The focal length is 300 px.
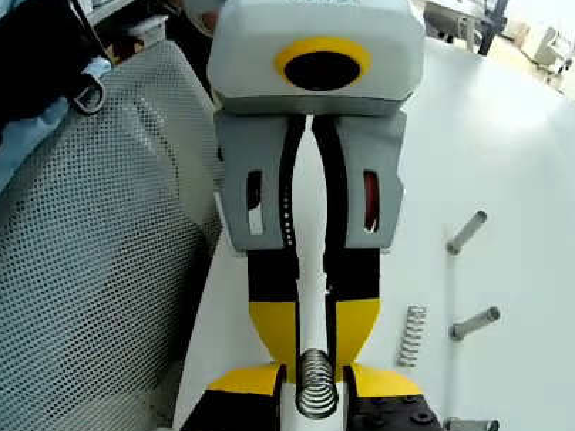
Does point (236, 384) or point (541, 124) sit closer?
point (236, 384)

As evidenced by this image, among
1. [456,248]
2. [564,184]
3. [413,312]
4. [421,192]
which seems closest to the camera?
[413,312]

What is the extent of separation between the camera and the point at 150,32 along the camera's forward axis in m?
1.57

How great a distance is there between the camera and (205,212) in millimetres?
295

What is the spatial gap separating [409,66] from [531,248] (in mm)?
329

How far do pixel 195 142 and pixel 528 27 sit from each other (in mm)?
4755

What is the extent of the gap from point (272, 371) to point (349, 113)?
0.10 meters

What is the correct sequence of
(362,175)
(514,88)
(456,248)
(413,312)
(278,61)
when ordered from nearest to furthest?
(278,61) → (362,175) → (413,312) → (456,248) → (514,88)

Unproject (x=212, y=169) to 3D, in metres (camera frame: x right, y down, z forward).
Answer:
(-0.078, -0.047, 0.305)

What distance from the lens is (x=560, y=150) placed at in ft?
1.31

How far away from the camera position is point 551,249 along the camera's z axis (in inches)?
10.65

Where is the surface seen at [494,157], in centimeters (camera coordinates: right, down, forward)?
(29.7, -8.7, 35.7)

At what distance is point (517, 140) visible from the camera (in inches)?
15.42

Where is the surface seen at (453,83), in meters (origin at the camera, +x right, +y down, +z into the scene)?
(0.311, -0.256, 0.473)

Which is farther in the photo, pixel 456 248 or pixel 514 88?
pixel 514 88

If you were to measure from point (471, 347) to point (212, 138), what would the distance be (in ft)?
1.05

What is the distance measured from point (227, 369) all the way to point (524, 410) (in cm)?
27.4

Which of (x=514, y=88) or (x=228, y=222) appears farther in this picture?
(x=514, y=88)

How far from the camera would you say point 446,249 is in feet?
0.88

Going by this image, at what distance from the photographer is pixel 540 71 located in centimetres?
260.2

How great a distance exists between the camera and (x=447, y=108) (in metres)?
0.42

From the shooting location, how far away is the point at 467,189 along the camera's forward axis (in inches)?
12.46

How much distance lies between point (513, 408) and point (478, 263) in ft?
0.51
